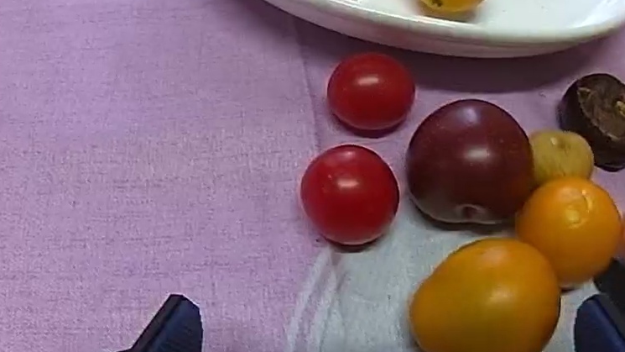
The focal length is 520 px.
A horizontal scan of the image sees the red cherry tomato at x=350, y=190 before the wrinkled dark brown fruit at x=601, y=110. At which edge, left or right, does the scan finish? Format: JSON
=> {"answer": "right"}
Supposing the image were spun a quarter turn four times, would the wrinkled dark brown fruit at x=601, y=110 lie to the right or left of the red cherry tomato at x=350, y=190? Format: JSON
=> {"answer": "right"}
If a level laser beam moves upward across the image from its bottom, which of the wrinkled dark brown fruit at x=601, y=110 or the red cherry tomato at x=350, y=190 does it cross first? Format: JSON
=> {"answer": "the red cherry tomato"}
